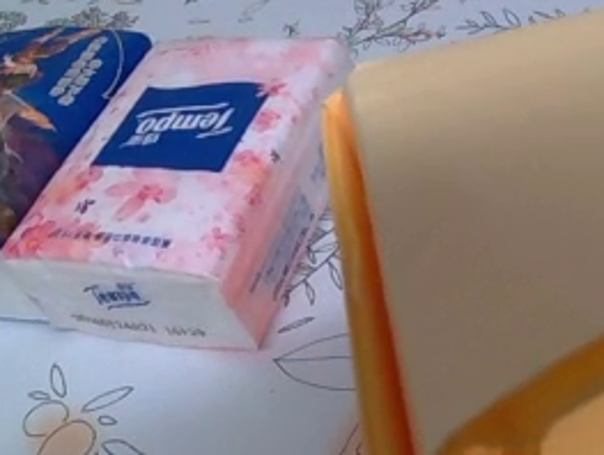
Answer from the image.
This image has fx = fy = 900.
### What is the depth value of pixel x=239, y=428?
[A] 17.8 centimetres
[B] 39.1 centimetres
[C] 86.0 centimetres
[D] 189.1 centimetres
[A] 17.8 centimetres

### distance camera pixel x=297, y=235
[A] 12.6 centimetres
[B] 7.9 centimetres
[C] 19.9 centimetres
[C] 19.9 centimetres

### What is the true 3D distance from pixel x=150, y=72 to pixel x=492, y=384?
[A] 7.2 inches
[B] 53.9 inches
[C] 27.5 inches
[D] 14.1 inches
[A] 7.2 inches

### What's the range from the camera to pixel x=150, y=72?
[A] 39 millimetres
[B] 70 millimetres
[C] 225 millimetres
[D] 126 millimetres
[C] 225 millimetres

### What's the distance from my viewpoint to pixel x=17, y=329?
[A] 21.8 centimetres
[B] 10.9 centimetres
[A] 21.8 centimetres

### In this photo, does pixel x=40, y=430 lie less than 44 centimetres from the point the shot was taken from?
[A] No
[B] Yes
[B] Yes

